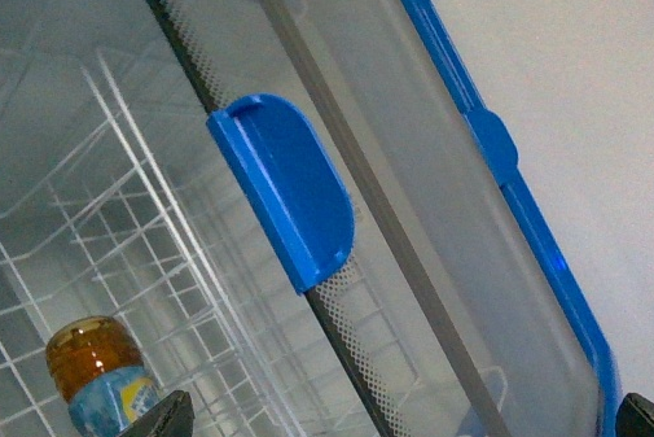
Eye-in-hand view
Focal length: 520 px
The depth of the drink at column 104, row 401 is 36.5 cm.
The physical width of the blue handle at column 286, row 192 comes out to 3.6 cm.
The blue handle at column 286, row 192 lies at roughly 20.3 cm from the camera.
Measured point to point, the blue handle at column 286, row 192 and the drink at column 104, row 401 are 25.1 cm apart.
